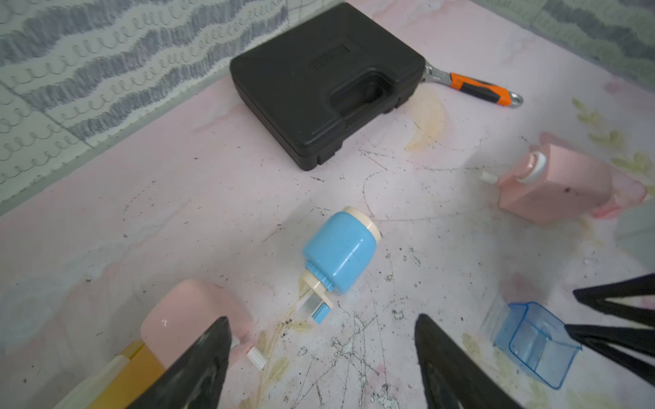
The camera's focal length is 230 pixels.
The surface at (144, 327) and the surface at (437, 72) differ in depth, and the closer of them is the surface at (144, 327).
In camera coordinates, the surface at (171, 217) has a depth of 30.3 cm.
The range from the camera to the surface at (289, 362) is 24.2 cm.
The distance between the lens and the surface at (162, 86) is 38.1 cm.
